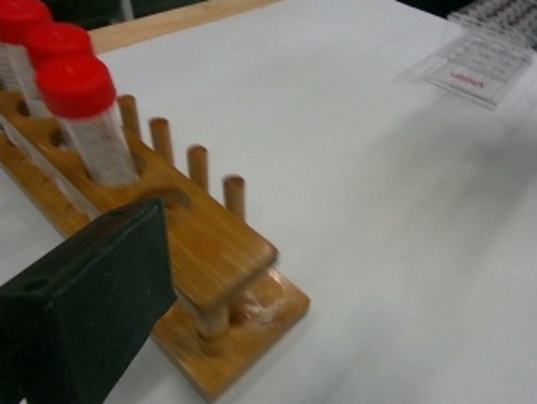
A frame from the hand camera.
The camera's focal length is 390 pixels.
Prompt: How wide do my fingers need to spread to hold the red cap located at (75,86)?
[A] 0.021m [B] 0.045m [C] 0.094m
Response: A

